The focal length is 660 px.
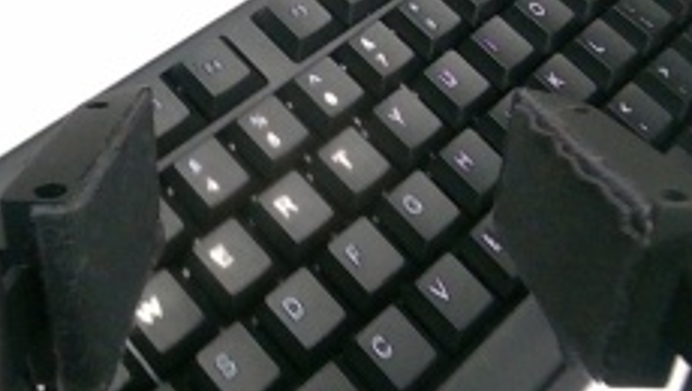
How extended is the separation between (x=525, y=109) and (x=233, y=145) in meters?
0.074

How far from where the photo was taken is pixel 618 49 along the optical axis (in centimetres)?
18.6

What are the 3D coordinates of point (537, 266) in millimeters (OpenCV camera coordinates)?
(29, 11, 104)

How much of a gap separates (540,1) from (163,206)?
119mm

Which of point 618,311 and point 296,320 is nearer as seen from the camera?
point 618,311

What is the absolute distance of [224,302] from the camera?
0.457 ft

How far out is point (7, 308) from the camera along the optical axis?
0.223 feet

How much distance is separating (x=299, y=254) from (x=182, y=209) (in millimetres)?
29

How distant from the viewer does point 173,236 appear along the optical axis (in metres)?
0.141

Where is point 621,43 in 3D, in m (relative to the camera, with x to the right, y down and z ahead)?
(0.075, -0.042, 0.187)

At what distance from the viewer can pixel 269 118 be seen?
15.7cm

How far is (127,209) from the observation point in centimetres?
9.4

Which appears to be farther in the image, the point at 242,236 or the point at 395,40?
the point at 395,40

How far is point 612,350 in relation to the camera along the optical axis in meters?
0.086

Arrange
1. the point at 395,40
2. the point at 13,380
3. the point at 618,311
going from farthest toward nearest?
the point at 395,40
the point at 618,311
the point at 13,380

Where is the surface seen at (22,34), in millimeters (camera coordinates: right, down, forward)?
(-93, -46, 180)

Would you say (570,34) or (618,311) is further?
(570,34)

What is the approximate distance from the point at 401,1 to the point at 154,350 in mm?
114

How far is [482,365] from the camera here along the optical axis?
0.476 ft

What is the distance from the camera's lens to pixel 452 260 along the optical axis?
15.2 cm

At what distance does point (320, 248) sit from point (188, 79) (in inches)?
2.09

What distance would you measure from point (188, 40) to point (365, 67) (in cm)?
4.6

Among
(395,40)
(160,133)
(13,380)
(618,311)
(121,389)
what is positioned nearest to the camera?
(13,380)
